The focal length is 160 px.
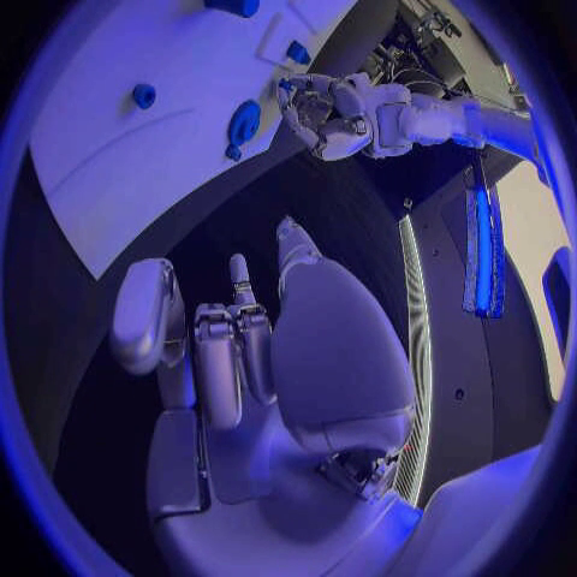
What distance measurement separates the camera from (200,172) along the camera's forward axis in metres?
0.190

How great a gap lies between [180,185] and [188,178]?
0.013 meters

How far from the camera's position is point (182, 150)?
0.442 ft

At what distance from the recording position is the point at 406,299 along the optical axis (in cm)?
184.9

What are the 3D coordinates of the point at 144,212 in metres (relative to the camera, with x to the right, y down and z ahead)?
(-0.159, -0.069, 0.137)

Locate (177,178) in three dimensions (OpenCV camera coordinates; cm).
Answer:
(-13.2, -10.8, 15.7)

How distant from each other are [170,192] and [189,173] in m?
0.033

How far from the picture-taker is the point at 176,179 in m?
0.156

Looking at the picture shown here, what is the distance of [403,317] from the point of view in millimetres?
1642

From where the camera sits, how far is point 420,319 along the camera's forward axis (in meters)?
1.582

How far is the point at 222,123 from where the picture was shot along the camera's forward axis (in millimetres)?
158

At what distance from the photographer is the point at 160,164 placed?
0.391ft

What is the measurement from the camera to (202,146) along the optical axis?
158 millimetres

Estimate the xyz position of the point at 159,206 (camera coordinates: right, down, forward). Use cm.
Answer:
(-15.5, -8.1, 15.6)
